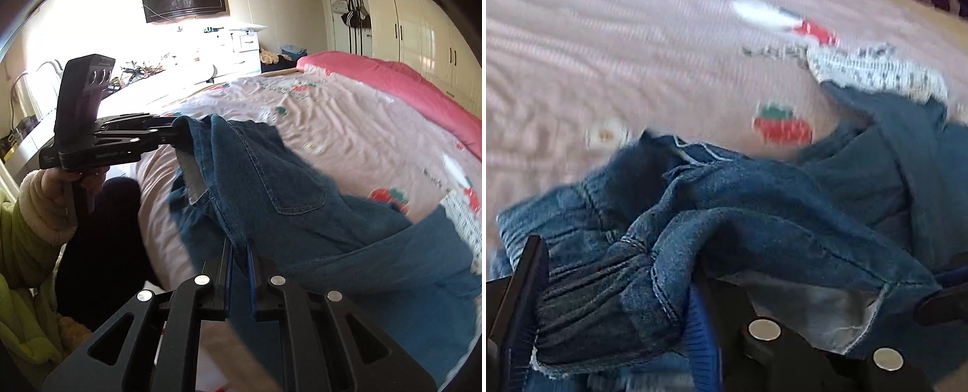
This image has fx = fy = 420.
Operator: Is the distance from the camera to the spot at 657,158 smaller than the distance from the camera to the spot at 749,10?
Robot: yes
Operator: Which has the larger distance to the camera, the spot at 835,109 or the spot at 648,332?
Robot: the spot at 835,109
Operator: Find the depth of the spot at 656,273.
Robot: 11.0 centimetres
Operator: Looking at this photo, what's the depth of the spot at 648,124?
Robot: 32.5 centimetres
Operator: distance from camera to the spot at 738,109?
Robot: 37.5 centimetres
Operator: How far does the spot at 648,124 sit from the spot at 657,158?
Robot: 16.0 centimetres
